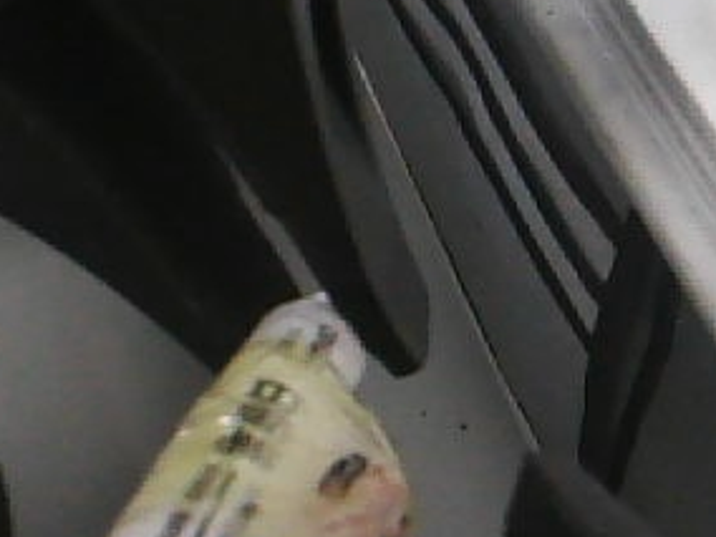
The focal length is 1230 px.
From this vantage point, how far off is point <535, 525>? (in centimeters) Approx. 10.5 cm
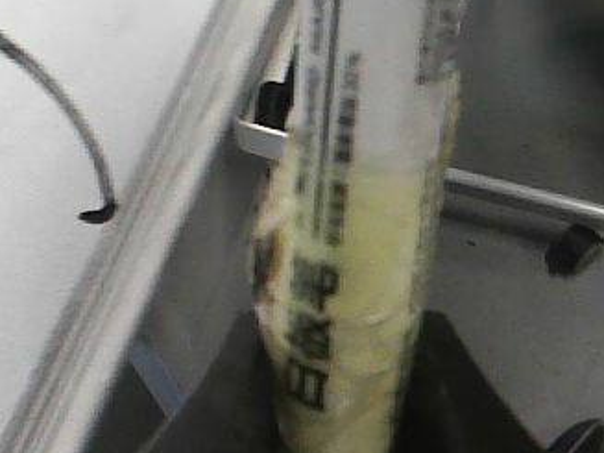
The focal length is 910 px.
From this vantage point, how far off is point <492, 89>? (in centimeters) Approx. 130.4 cm
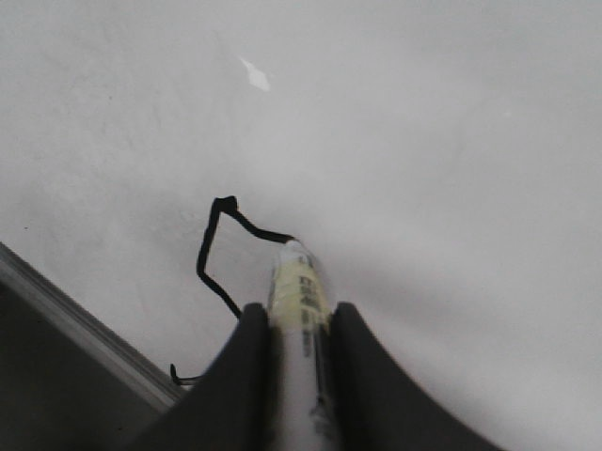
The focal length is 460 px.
From this vantage point, how far off is point <104, 304>? (in centimeters) Approx. 23.4 cm
